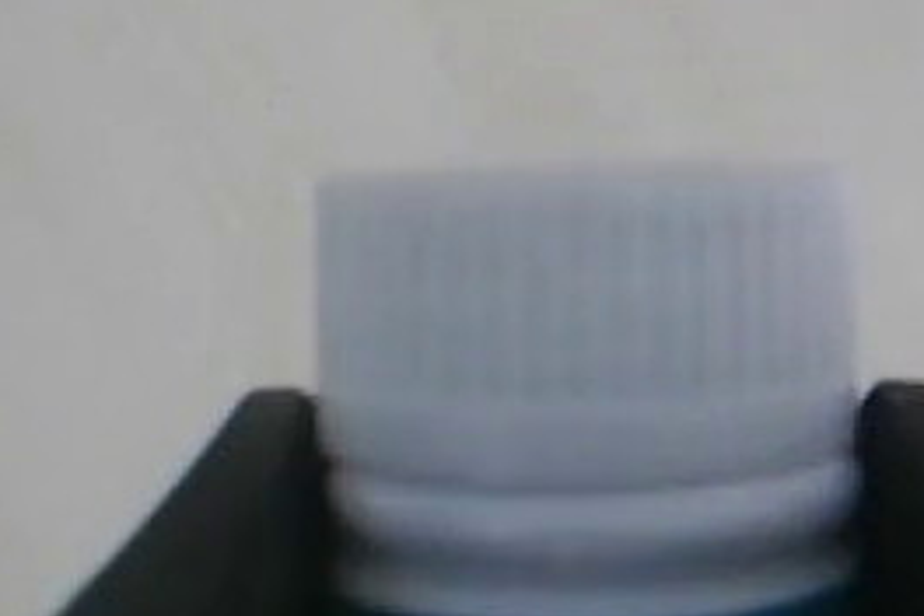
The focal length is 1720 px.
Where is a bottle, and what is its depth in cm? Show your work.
Location: (586, 372)
Opposite edges: (336, 572), (847, 565)
Span in the image = sqrt((847 - 336)**2 + (572 - 565)**2) = 511 px
Actual span ~ 3.1 cm
Distance = focal length * actual span / span in the image = 1720 * 3.1 / 511 = 10.4 cm
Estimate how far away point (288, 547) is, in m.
0.099
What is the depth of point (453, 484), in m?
0.101
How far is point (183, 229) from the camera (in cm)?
25.9
